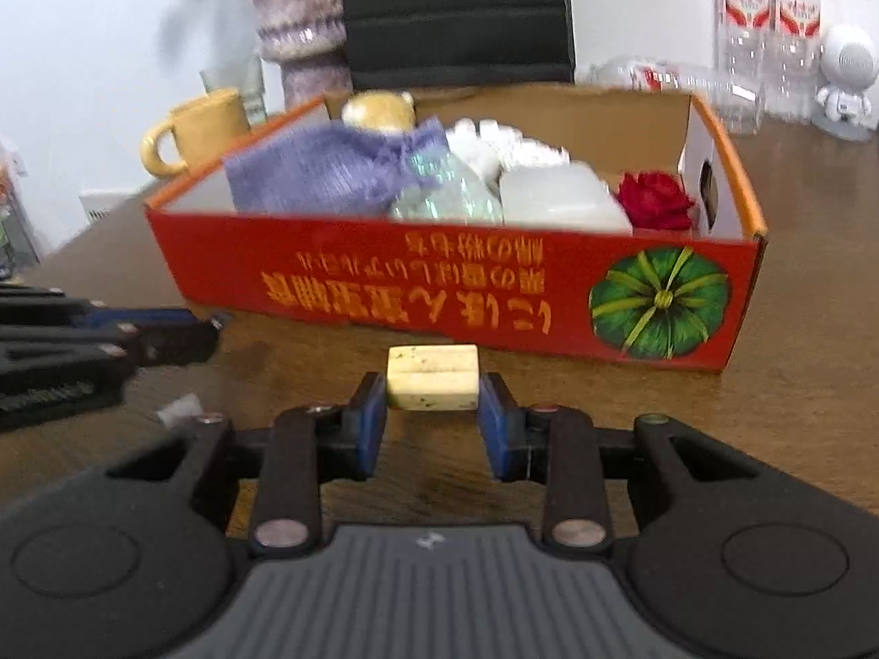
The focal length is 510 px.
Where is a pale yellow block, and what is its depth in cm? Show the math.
Location: (425, 377)
Edges: (433, 345), (433, 410)
Size in the image = 410 − 345 = 65 px
Physical size ≈ 2.0 cm
Depth = focal length × physical size ÷ size in the image = 510 × 2.0 ÷ 65 = 15.7 cm
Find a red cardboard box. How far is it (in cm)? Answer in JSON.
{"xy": [656, 298], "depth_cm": 18.7}
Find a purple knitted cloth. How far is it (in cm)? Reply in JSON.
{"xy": [338, 169], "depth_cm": 27.4}
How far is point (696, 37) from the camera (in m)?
0.507
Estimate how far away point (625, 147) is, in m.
0.372
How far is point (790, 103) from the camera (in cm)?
46.2
